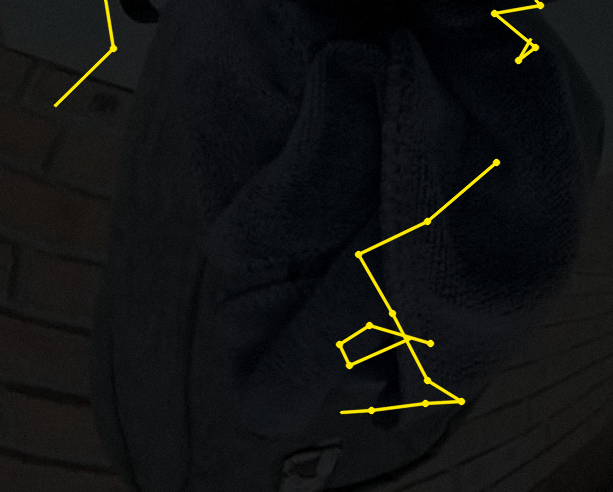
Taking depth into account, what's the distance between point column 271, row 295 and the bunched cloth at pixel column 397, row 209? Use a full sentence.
Taking depth into account, point column 271, row 295 and the bunched cloth at pixel column 397, row 209 are 5.7 cm apart.
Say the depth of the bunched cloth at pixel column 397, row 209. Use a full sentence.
The bunched cloth at pixel column 397, row 209 appears at a camera distance of 8.5 cm.
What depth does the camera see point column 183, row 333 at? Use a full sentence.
Relative to the camera, point column 183, row 333 sits at a depth of 12.5 cm.
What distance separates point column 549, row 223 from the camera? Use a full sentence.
Along the camera's viewing axis, point column 549, row 223 is 7.5 cm out.
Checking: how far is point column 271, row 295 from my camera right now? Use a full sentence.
From where the picture was taken, point column 271, row 295 is about 11.9 cm away.
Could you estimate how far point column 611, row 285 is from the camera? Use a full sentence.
The camera is separated from point column 611, row 285 by 68.1 cm.
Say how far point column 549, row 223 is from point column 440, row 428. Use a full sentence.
Point column 440, row 428 lies at a distance from point column 549, row 223 of about 26.3 cm.
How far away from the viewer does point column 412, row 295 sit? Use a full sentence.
The distance from the camera to point column 412, row 295 is 8.7 cm.
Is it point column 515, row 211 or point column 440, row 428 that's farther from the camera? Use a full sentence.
Of point column 515, row 211 and point column 440, row 428, the one farther from the camera is point column 440, row 428.
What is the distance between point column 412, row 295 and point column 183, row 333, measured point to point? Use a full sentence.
Point column 412, row 295 and point column 183, row 333 are 8.6 cm apart.
